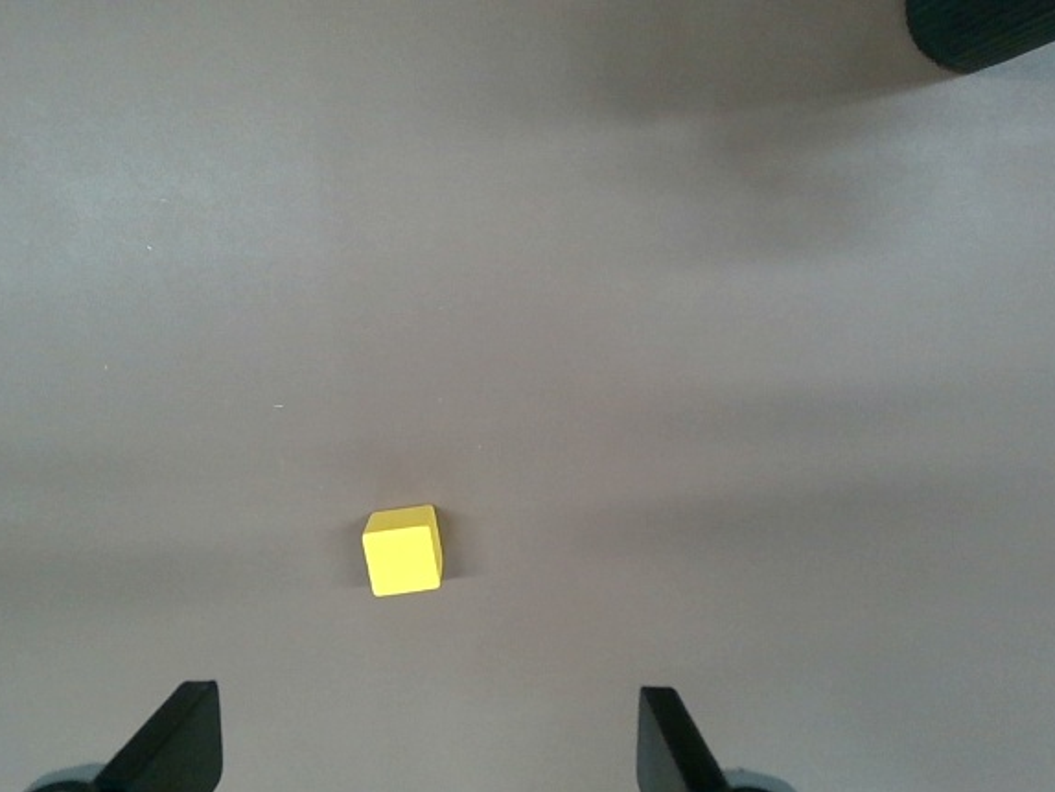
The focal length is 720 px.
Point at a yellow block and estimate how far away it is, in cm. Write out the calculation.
Location: (402, 544)
Endpoints: (364, 556), (439, 545)
Size in pixels = sqrt((439 - 364)^2 + (556 - 545)^2) = 76 px
Physical size: about 5.3 cm
Distance from the camera = focal length * physical size / size in pixels = 720 * 5.3 / 76 = 50.2 cm
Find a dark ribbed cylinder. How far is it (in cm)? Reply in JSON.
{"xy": [967, 35], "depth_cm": 42.4}
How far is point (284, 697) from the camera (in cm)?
59.6
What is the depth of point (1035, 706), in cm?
59.2
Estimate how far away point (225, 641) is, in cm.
58.4
